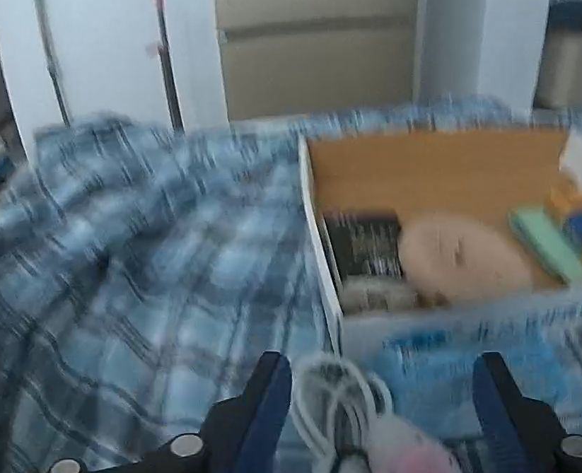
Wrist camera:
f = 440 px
the surface at (171,374) observed depth	8.1 in
distance between the surface at (298,326) and the surface at (346,70)	39.9 in
closer to viewer the surface at (346,70) vs the surface at (298,326)	the surface at (298,326)
the surface at (101,241) or the surface at (240,204) in front	the surface at (101,241)
distance the surface at (435,85) to the surface at (240,204)	57.7 in
range the surface at (171,374) to the surface at (101,241)	4.3 in
distance from camera to the surface at (296,48)	41.5 in
